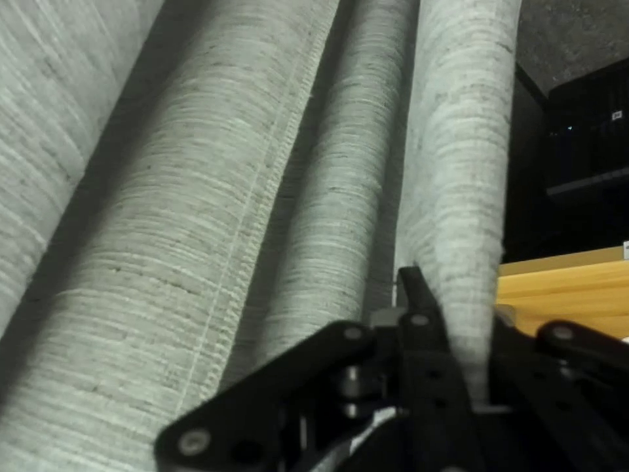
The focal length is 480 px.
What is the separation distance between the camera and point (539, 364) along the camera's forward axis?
99mm

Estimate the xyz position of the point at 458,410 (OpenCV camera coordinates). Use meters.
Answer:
(0.026, 0.032, 0.086)

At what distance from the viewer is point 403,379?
96 millimetres

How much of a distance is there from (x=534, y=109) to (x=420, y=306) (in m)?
1.675

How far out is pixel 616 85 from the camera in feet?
4.648

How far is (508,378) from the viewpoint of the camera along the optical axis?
0.095 m

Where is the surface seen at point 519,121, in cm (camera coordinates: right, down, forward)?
(70.3, -39.3, 162.6)

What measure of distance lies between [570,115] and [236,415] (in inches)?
66.17

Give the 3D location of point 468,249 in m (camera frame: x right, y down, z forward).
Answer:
(0.047, 0.004, 0.144)

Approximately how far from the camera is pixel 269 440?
8.8 cm

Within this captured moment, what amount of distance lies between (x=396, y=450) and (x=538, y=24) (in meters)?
1.598

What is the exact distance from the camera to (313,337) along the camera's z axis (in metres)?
0.119

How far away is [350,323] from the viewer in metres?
0.122

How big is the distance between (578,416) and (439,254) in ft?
0.235

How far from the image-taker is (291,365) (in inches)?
4.23

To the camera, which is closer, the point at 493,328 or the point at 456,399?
the point at 456,399

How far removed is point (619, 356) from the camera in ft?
0.353

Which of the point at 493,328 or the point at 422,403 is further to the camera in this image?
the point at 493,328

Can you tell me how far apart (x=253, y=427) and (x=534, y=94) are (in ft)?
5.628

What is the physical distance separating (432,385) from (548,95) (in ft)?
5.758

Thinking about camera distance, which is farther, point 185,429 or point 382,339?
point 382,339
